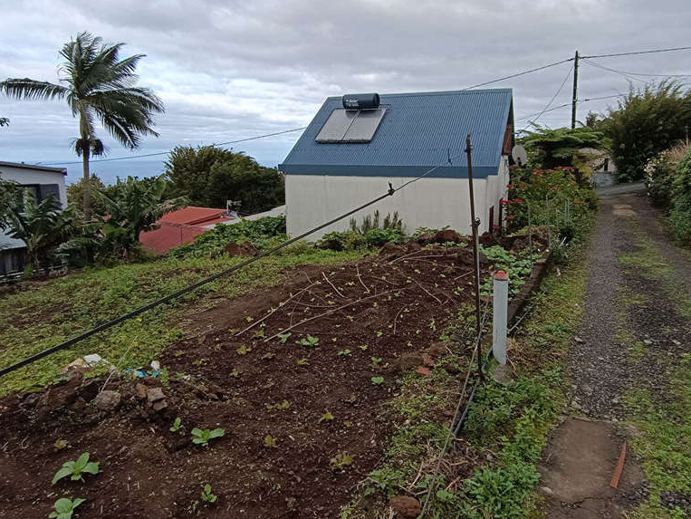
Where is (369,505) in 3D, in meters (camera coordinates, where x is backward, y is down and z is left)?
(-2.58, 1.42, -0.16)

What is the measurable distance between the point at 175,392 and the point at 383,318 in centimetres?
249

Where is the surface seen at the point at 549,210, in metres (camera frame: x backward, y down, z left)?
(-10.90, -1.34, -5.56)

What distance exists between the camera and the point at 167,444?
10.1 feet

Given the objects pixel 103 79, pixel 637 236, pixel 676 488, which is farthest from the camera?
pixel 103 79

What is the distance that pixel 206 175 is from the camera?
3643 cm

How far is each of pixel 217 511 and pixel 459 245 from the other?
22.5ft

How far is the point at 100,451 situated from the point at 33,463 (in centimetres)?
37

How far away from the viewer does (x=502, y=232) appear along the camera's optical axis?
11124 mm

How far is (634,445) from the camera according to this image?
305 cm

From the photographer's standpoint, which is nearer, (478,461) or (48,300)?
(478,461)

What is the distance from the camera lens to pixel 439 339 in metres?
4.74

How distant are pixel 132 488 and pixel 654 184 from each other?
19.6 m

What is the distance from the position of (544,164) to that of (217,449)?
60.6 ft

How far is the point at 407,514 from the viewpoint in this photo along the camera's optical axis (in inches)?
95.8

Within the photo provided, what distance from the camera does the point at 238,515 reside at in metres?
2.54

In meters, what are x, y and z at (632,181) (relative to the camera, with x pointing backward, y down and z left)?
(-23.58, -4.70, -17.33)

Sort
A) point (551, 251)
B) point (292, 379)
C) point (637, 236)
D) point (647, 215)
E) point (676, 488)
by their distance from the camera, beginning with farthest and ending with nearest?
point (647, 215) → point (637, 236) → point (551, 251) → point (292, 379) → point (676, 488)

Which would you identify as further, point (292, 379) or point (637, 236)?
point (637, 236)

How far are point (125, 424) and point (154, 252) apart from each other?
11.5 m

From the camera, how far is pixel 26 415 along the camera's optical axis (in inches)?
134

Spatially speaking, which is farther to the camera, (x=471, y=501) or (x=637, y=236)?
(x=637, y=236)

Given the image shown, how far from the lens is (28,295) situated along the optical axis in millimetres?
8597
